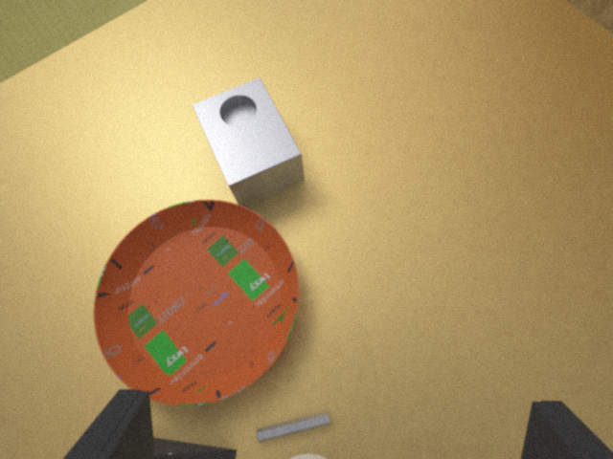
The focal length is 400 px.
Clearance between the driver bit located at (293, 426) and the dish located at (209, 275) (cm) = 2.7cm
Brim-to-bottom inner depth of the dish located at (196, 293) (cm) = 1.8cm
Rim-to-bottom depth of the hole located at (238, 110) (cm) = 1.0cm
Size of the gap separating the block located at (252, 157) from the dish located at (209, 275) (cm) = 0.4cm
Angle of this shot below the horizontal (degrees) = 70°
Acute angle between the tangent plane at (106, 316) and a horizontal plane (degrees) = 57°
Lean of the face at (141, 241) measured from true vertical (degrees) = 36°
